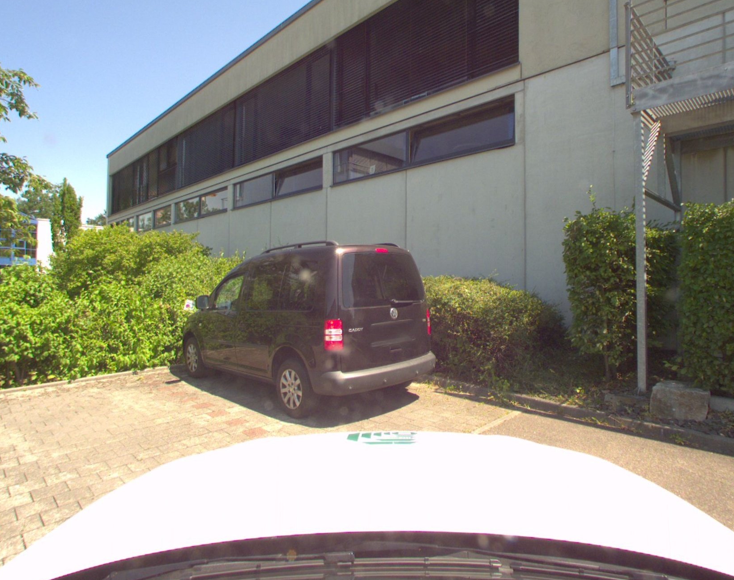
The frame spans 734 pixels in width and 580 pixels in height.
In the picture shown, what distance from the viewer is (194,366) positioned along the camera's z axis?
259 inches

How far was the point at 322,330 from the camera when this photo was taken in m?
4.27

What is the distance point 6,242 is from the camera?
829 centimetres

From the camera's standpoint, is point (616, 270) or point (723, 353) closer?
point (723, 353)

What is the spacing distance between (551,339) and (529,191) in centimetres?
276

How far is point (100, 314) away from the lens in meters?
6.95

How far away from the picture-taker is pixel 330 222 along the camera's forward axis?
11.8 metres

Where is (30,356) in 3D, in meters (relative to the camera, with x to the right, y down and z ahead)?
(-4.58, 0.88, 6.07)

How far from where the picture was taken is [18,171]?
8.52 meters

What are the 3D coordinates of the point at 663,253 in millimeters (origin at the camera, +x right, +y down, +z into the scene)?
(3554, -437, 5117)

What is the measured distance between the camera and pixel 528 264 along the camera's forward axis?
7803 millimetres

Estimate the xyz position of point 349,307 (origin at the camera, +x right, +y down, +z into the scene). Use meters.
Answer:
(-0.18, 0.17, 4.47)

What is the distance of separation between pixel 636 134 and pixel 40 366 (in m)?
8.58

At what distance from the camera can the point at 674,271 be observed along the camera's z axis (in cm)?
425

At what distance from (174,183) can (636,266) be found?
20.1 metres

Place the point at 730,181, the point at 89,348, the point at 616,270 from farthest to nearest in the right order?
the point at 89,348, the point at 730,181, the point at 616,270

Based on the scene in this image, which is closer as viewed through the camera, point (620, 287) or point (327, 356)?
point (327, 356)

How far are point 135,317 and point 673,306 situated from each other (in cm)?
752

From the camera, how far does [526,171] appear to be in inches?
306

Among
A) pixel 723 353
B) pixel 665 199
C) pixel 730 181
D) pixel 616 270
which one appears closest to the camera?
pixel 723 353

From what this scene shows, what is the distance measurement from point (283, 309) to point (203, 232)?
46.7 feet

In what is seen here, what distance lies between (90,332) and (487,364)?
588 centimetres

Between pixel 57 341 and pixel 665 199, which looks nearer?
pixel 665 199
